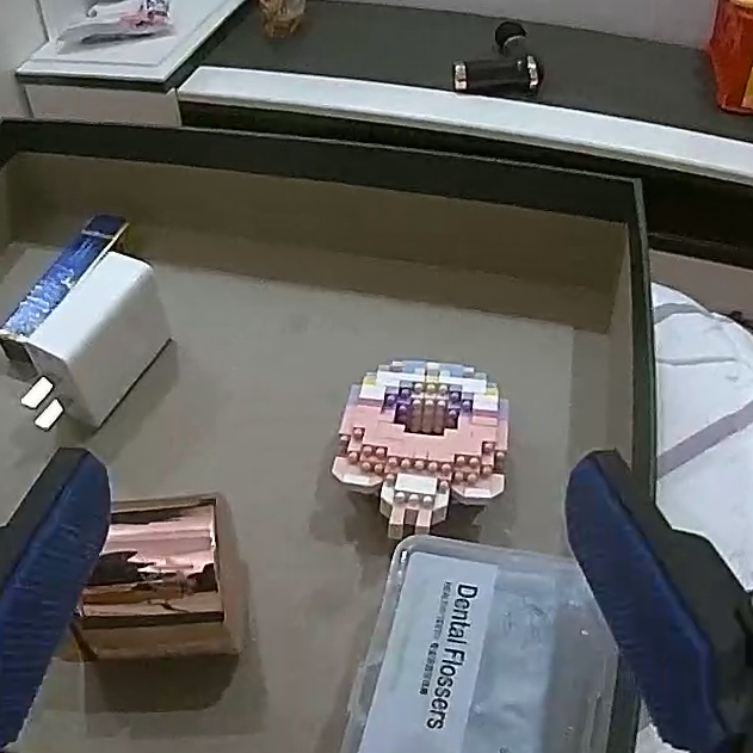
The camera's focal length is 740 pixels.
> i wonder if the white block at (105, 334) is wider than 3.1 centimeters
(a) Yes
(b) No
a
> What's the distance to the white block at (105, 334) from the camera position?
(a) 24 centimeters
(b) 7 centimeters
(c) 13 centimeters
a
